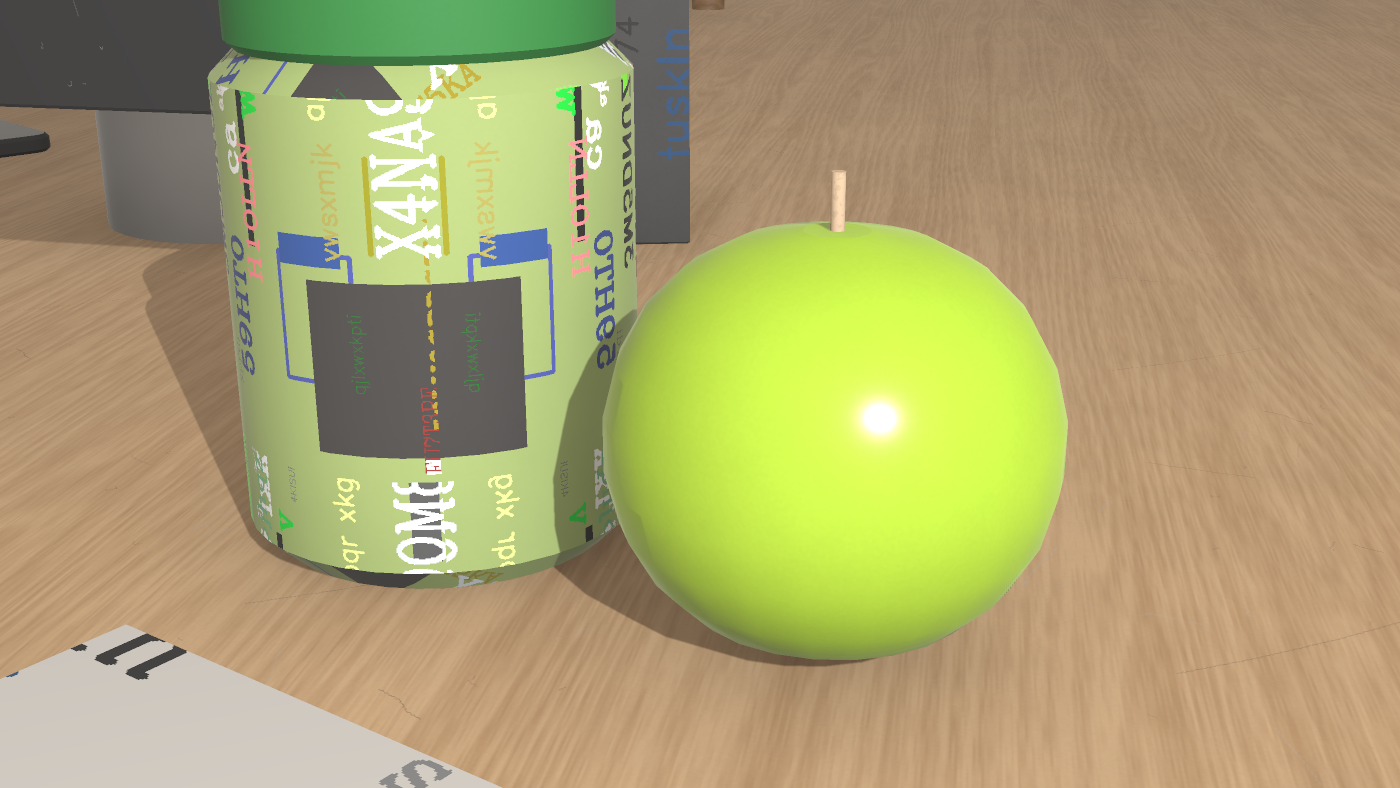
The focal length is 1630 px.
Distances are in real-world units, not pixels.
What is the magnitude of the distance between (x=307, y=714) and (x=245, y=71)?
14.4 centimetres

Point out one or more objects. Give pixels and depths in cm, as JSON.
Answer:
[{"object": "jar", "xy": [426, 277], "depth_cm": 29.3}]

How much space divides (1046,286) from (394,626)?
295mm

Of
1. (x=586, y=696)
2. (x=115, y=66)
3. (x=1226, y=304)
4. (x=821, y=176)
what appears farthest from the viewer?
(x=821, y=176)

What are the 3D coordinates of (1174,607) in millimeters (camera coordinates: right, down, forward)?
(90, 41, 311)

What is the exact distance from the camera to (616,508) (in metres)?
0.286

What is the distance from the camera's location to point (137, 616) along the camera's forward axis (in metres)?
0.308

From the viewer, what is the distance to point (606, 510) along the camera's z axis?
12.94 inches

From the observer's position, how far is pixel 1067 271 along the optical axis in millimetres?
550

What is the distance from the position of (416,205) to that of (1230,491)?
194mm

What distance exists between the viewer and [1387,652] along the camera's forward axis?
29.3 cm

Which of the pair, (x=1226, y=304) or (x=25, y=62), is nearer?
(x=25, y=62)

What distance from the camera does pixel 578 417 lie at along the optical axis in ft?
1.035

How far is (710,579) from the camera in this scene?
26.5cm

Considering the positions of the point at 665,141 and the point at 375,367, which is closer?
the point at 375,367

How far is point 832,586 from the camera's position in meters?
0.257

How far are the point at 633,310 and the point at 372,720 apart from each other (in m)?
0.101

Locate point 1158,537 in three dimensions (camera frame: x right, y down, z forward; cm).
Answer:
(9.6, 3.0, 34.2)
